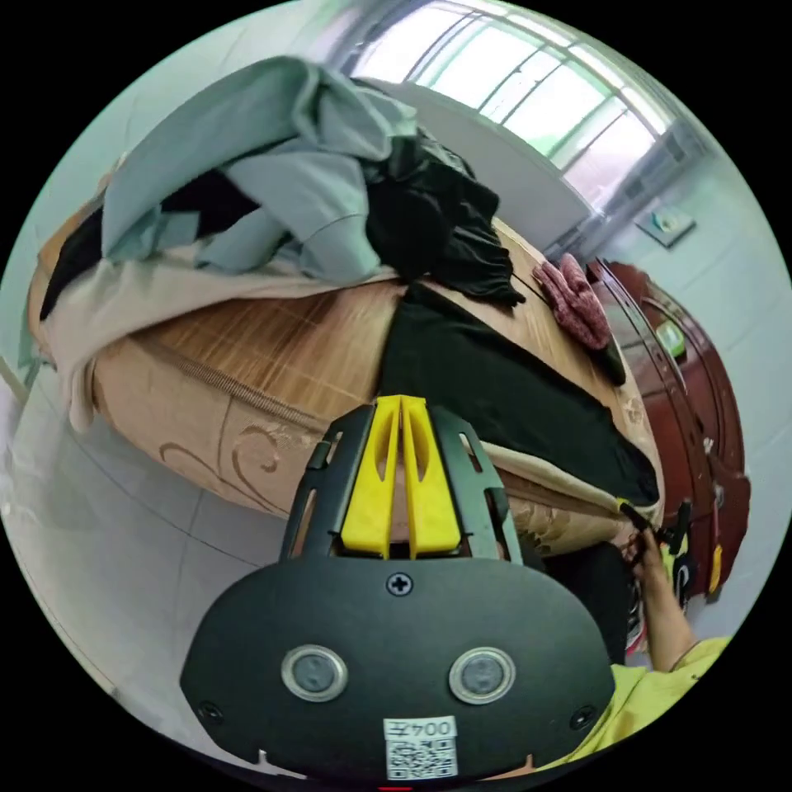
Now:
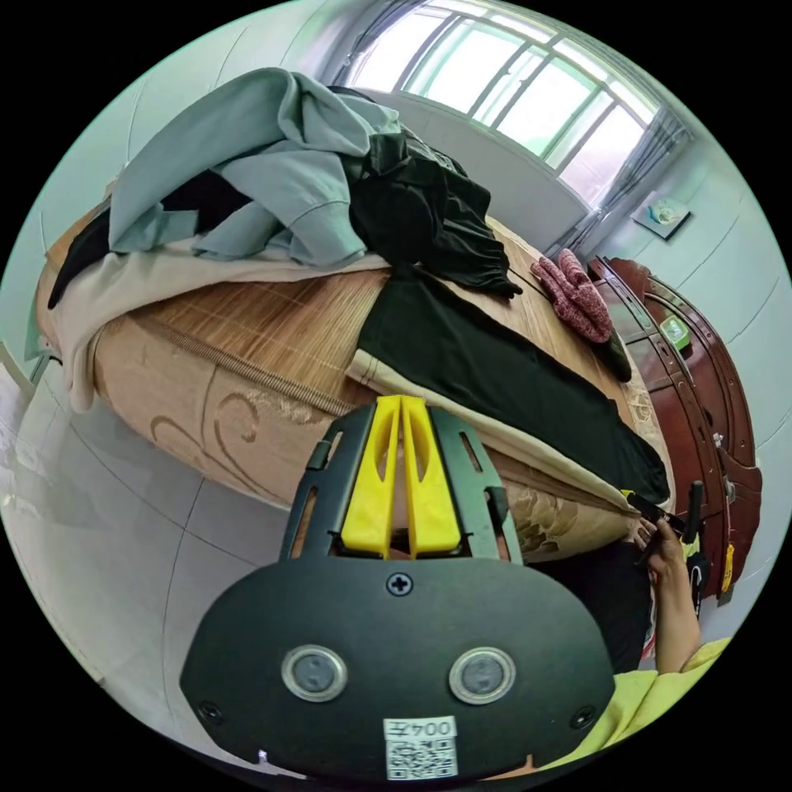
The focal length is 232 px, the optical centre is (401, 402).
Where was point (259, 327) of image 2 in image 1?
[273, 353]
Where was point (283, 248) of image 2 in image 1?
[292, 260]
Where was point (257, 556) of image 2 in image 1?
[259, 558]
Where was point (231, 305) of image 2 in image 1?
[240, 326]
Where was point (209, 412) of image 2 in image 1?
[226, 444]
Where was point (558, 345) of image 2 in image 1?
[557, 353]
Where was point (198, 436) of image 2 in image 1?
[213, 464]
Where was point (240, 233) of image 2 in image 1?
[246, 246]
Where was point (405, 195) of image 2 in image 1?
[419, 203]
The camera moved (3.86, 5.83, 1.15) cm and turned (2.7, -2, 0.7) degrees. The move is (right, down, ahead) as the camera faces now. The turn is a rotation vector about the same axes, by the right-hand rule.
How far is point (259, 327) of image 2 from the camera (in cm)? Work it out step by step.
Same point in image 1: (273, 353)
Lens distortion: too large to triangulate
Depth by eye ≈ 31.2 cm
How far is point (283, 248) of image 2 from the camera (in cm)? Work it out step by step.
Same point in image 1: (292, 260)
Lens distortion: too large to triangulate
Depth by eye ≈ 36.2 cm
